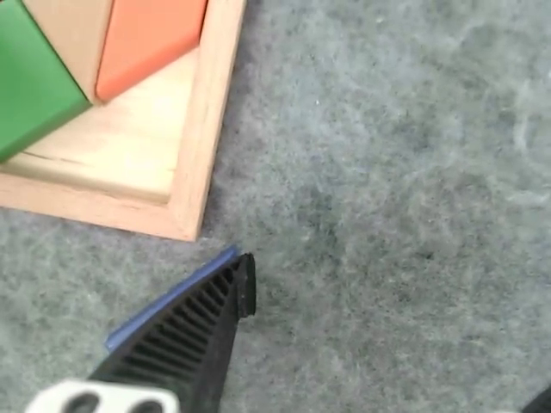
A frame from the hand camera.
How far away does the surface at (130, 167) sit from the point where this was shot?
0.125 m

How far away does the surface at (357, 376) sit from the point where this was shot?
0.138 m

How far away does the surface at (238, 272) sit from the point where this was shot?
0.115 m

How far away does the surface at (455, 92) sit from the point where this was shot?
0.137 m

